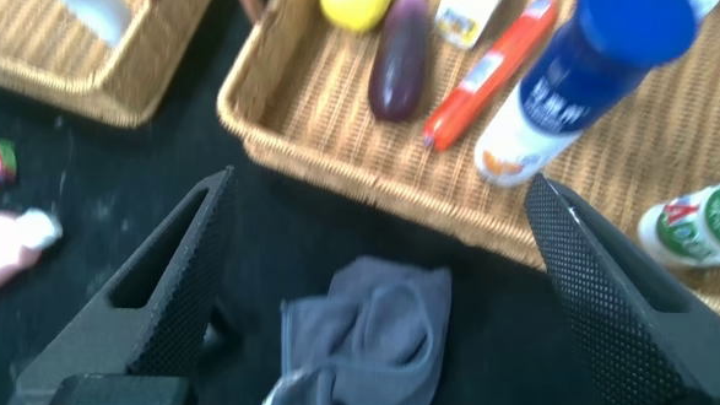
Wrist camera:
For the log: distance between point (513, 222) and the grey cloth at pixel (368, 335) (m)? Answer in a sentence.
In the real scene, point (513, 222) and the grey cloth at pixel (368, 335) are separated by 0.152 m, point to point.
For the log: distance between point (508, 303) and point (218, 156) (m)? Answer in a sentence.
In the real scene, point (508, 303) and point (218, 156) are separated by 0.273 m, point to point.
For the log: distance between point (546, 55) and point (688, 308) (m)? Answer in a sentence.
In the real scene, point (546, 55) and point (688, 308) are separated by 0.159 m, point to point.
